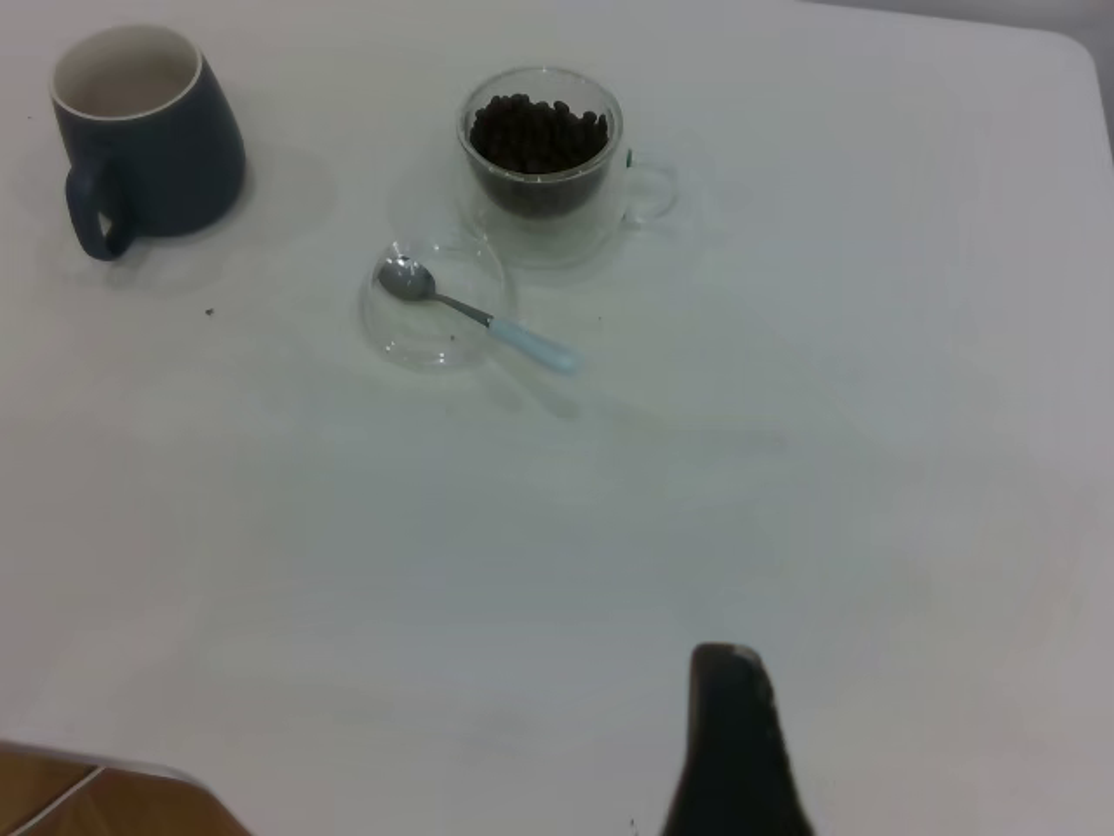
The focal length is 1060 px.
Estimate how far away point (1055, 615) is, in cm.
49.4
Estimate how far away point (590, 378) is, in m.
0.561
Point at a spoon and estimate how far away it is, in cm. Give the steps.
Pixel: (401, 274)
Edges: (379, 265), (578, 365)
Size in the image = √((578 - 379)² + (365 - 265)²) = 223 px
True size ≈ 12.7 cm
Distance = focal length × true size / size in the image = 1060 × 12.7 / 223 = 60.4 cm
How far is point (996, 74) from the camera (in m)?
0.692
